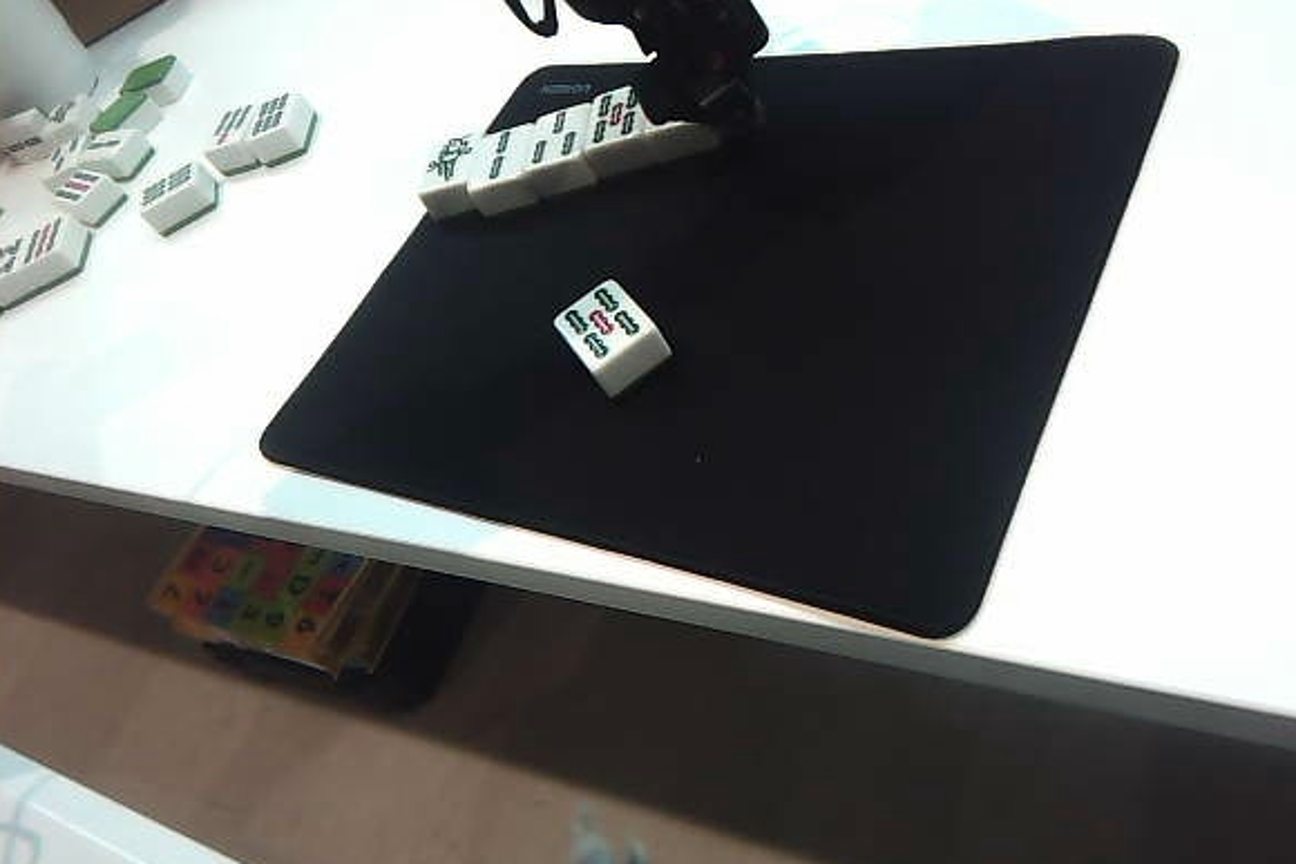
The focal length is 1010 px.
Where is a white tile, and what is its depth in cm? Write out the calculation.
Location: (608, 329)
Edge pixels: (583, 360), (644, 312)
Apparent size = sqrt((644 - 583)**2 + (360 - 312)**2) = 78 px
True size ~ 3.2 cm
Depth = focal length * true size / apparent size = 1010 * 3.2 / 78 = 41.4 cm
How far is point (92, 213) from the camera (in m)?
0.72
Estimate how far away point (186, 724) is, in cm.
153.0
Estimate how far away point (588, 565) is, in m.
0.38
